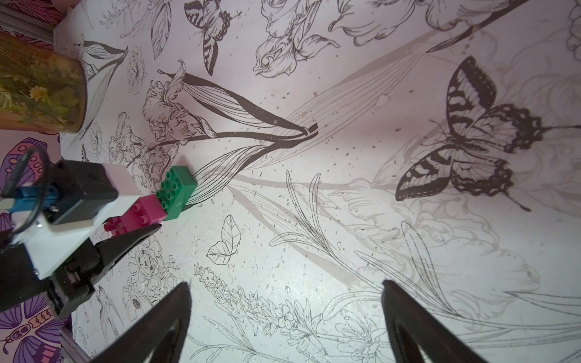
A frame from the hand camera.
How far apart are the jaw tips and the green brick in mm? Distance is 197mm.
